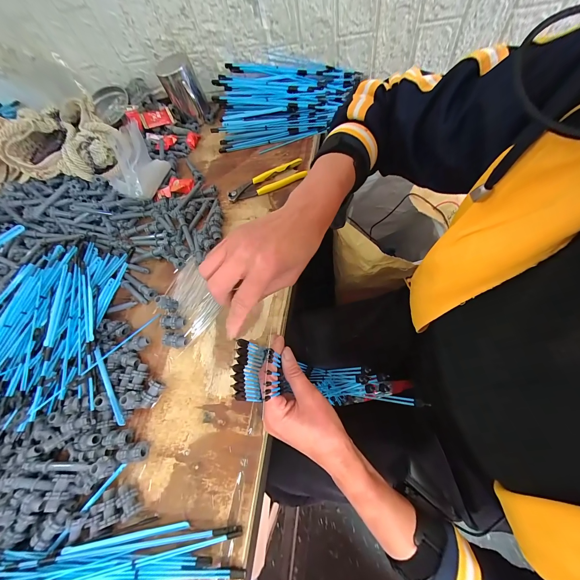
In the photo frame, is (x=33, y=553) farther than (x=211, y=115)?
No

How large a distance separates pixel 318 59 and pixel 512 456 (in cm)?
75.5

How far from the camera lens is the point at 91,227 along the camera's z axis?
535 millimetres

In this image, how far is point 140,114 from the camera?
24.42 inches

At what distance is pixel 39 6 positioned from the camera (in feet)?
1.830

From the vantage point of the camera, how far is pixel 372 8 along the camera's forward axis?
496mm

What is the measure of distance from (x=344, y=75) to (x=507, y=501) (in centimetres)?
74.7

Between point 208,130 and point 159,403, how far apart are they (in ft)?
2.028

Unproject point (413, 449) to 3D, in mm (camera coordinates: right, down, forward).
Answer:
(183, 237, 376)

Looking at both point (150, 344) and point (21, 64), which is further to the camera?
point (21, 64)

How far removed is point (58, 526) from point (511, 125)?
63.3cm

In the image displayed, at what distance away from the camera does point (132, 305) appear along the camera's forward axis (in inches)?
18.09

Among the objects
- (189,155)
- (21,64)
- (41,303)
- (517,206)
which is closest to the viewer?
(517,206)

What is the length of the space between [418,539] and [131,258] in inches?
22.86

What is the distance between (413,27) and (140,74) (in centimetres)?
65.3

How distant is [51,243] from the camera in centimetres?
51.8

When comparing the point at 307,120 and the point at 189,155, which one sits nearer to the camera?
the point at 307,120

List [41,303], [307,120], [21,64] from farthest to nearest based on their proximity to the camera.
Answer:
[21,64], [307,120], [41,303]

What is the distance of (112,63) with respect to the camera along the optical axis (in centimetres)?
64.7

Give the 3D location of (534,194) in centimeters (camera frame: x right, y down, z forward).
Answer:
(17.7, -6.9, 18.4)

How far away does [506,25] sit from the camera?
18.96 inches

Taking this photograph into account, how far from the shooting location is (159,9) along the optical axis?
529 millimetres

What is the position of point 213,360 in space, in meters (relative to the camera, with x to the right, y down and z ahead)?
(-0.119, 0.111, 0.398)
